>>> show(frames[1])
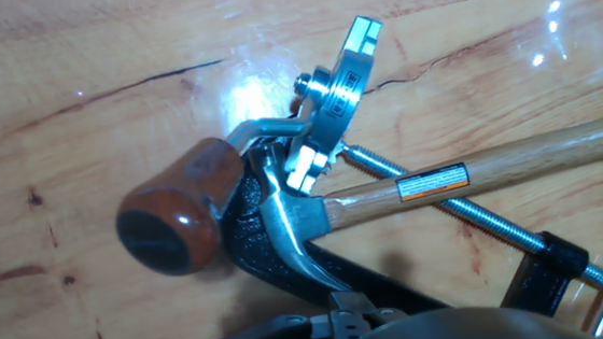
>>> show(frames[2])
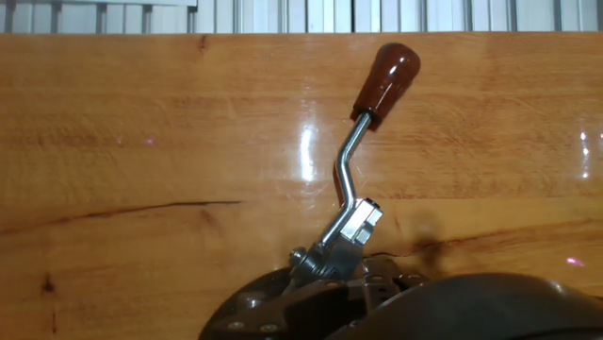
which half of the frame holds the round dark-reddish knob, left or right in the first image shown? left
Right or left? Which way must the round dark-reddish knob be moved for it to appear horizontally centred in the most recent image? left
